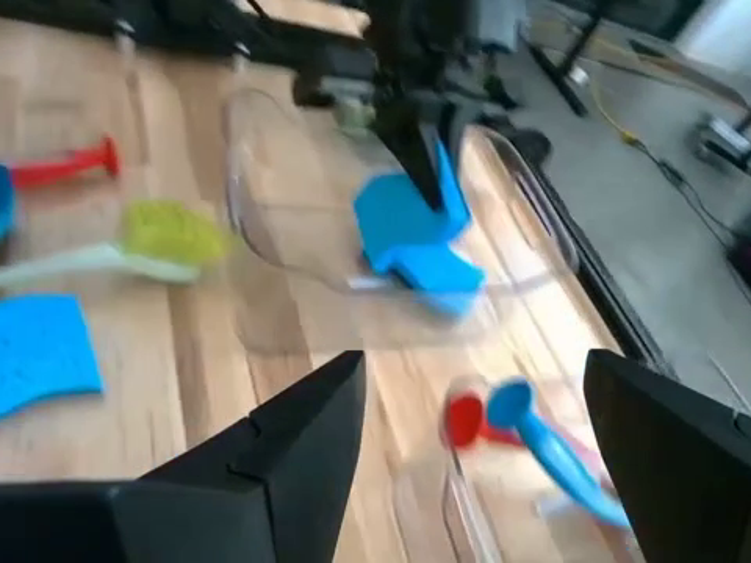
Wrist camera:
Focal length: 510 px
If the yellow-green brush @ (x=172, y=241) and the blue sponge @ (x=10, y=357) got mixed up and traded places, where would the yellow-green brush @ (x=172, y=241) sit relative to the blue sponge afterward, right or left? left
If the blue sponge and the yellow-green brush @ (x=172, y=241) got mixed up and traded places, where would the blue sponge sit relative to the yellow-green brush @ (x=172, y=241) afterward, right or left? right
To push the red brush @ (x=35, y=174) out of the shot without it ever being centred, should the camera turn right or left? right
